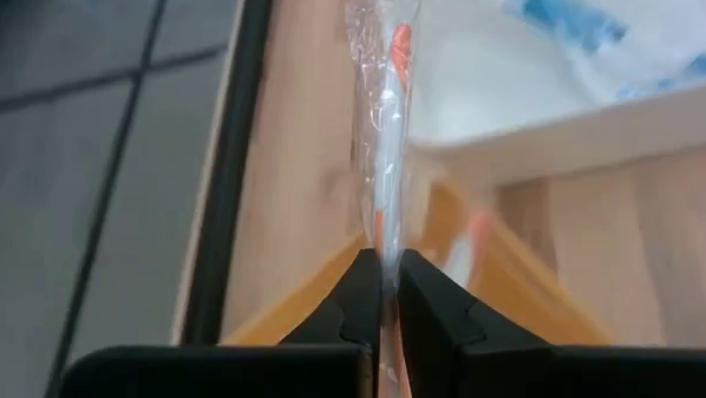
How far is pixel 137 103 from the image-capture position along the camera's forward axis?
6.131ft

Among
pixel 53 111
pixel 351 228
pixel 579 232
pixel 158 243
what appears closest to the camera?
pixel 579 232

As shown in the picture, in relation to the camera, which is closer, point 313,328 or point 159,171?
point 313,328

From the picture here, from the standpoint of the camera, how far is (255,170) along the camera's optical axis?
319mm

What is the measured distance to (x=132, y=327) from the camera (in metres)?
1.400

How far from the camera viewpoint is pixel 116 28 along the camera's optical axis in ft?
7.222

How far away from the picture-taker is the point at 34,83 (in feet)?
7.622

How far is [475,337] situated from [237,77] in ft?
1.108

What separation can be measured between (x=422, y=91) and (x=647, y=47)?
137 millimetres

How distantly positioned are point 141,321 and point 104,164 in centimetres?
83.0

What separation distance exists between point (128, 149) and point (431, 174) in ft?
6.347

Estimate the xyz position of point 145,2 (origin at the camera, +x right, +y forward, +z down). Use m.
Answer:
(-1.185, 2.187, -1.122)

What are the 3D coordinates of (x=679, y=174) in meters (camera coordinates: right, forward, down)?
(0.182, 0.208, -0.014)

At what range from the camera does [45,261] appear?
5.630 ft

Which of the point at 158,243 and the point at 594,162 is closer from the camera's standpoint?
the point at 594,162

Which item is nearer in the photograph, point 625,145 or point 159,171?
point 625,145

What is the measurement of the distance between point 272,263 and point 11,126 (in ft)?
9.180

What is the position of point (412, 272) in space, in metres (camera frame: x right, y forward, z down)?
(0.014, 0.089, 0.017)

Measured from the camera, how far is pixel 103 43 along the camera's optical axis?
220.2 cm

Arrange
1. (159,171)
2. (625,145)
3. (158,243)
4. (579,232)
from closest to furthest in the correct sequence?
(625,145) → (579,232) → (158,243) → (159,171)

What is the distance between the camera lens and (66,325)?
5.021ft

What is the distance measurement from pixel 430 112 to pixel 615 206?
0.428ft

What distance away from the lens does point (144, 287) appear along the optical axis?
1.444 meters
